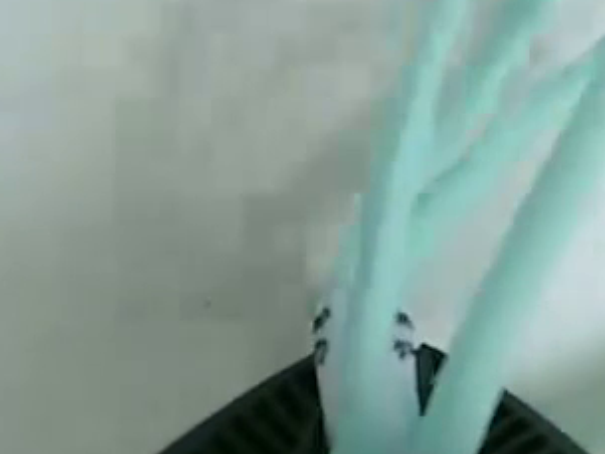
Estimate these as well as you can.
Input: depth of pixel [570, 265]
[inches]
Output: 5.8
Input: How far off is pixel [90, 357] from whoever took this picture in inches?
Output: 6.0
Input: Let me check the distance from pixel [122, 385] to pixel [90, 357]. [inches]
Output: 0.3
